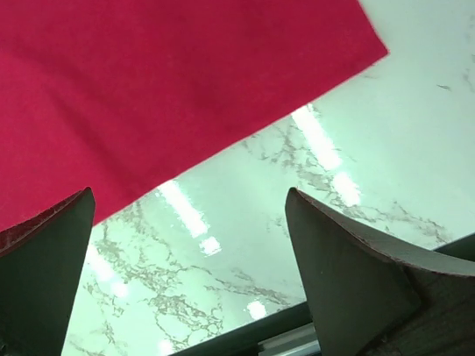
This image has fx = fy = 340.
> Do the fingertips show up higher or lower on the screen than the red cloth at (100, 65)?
lower
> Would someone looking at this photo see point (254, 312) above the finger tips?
no
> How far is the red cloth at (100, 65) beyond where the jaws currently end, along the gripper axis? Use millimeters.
118
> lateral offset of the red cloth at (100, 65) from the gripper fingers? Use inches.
2.4 left
